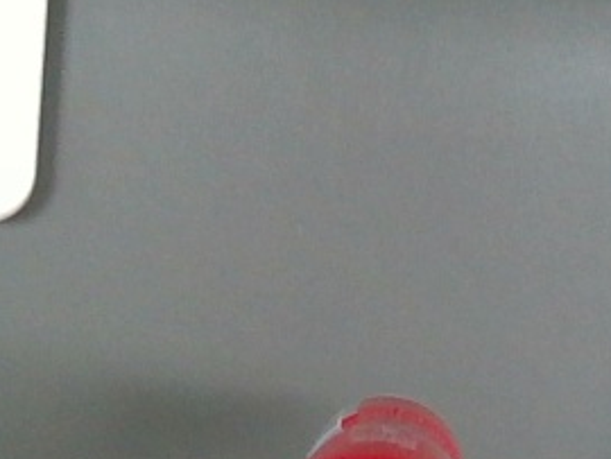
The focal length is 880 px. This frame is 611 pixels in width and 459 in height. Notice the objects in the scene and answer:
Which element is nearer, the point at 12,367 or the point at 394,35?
the point at 394,35

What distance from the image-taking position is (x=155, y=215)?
0.582 meters

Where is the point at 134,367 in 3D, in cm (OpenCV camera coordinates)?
(-11.4, 9.4, 59.2)

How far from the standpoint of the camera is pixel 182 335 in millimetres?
586

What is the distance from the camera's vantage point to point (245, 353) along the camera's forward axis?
58.1 cm

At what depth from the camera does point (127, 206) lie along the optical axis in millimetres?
584

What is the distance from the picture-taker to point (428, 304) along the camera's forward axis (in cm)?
56.2

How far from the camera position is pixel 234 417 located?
1.920ft

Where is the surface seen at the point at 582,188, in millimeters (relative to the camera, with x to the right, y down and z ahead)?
(176, -26, 543)

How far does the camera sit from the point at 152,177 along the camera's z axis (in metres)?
0.580

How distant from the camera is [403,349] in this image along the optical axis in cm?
56.6

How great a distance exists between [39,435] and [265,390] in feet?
0.528

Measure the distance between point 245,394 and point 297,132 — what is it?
17.7 cm

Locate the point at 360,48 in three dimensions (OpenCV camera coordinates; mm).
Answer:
(36, -112, 556)

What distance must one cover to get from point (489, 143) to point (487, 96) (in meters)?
0.029

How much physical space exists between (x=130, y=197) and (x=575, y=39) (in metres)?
0.300

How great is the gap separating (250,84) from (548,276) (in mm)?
226

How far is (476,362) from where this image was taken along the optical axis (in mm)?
560

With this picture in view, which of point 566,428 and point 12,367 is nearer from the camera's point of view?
point 566,428

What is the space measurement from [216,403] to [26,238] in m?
0.166

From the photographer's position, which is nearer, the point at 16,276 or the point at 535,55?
the point at 535,55
